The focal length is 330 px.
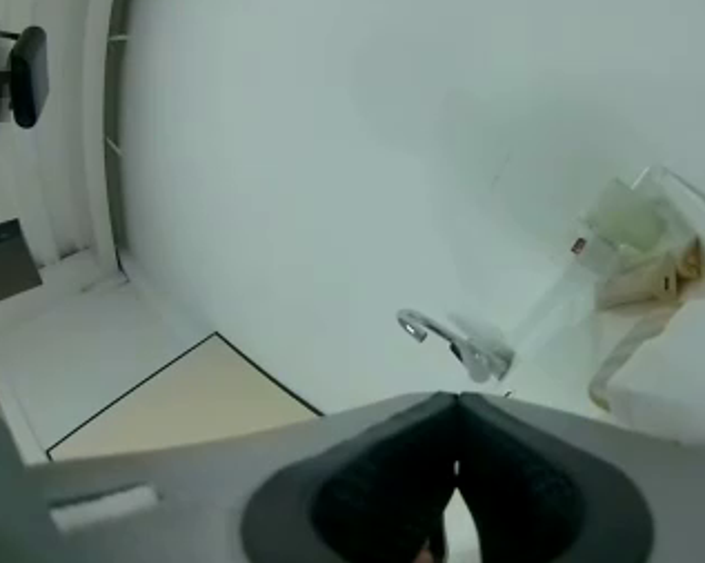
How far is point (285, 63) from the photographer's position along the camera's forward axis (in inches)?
28.59

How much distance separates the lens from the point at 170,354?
1.601 m

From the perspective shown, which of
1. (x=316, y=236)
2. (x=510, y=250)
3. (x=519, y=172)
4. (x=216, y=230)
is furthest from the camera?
(x=216, y=230)

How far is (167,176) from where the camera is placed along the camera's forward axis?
1334 millimetres

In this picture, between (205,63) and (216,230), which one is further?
(216,230)

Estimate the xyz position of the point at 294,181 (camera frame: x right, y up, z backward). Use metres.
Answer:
(-0.156, 0.254, -0.871)

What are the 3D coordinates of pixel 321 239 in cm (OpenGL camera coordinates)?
(-8.3, 10.9, -90.5)

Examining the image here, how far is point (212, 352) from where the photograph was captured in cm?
158.8

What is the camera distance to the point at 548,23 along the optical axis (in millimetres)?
367

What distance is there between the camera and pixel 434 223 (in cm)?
67.5

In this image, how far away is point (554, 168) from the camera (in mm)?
473

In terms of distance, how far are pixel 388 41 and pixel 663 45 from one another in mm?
493

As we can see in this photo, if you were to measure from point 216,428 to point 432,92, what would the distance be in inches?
55.73

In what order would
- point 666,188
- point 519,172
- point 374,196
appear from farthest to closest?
point 374,196 > point 519,172 > point 666,188

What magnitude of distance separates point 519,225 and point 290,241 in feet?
2.123

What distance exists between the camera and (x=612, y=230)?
37.1 centimetres

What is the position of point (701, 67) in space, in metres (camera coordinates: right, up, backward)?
(0.489, 0.305, -0.249)

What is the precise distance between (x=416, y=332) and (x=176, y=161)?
113.5cm

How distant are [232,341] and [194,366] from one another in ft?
0.662

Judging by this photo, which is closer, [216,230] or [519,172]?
[519,172]

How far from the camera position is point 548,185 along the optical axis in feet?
1.621

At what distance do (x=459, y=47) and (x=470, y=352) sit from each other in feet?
1.908

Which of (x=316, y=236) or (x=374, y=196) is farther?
(x=316, y=236)
